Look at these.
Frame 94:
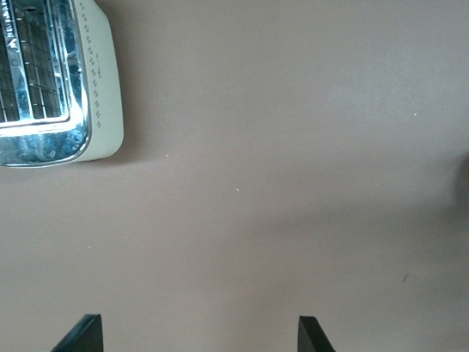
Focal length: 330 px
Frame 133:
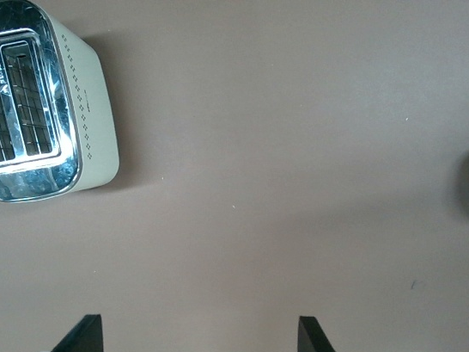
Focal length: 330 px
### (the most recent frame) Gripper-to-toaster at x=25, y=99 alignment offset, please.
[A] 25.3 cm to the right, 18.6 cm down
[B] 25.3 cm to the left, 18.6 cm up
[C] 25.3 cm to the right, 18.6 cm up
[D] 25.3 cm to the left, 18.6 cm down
B

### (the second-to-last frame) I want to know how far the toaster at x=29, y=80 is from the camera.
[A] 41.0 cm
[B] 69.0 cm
A

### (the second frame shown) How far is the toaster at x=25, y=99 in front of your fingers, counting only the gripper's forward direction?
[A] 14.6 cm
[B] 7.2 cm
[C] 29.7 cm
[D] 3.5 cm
C

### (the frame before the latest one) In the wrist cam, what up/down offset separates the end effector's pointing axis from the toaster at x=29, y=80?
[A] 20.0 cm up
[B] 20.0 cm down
A

